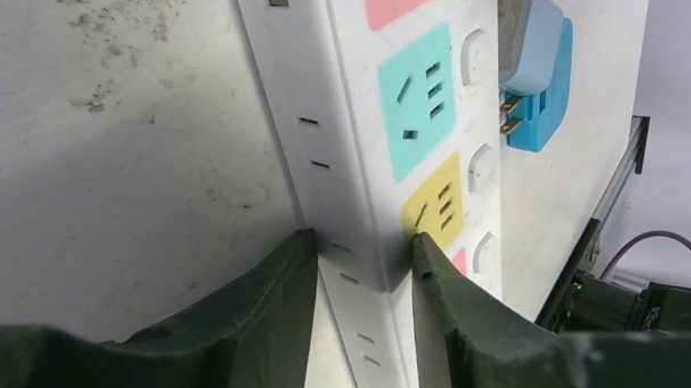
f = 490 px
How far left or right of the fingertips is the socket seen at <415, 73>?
14 millimetres right.
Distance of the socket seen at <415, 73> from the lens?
Roughly 127 millimetres.
